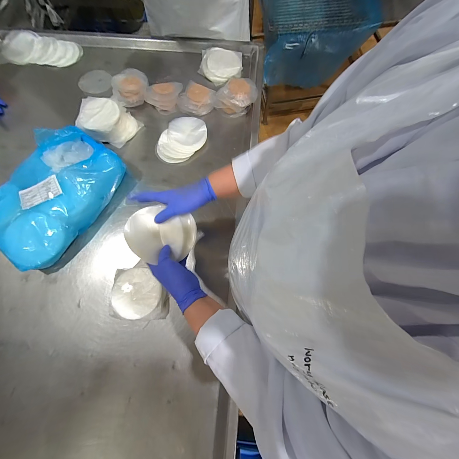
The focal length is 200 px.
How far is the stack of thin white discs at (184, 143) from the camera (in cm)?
67.5
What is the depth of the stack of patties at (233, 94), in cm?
70.0
